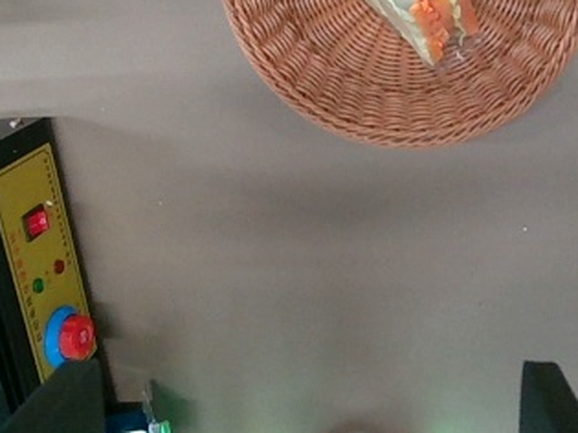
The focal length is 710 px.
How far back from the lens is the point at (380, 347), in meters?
0.73m.
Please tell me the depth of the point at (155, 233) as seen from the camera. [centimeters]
73cm.
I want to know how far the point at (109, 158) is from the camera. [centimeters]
71cm.
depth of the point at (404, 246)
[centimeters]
67cm.
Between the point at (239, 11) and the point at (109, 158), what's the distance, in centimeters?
23cm.
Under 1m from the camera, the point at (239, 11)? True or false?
True.
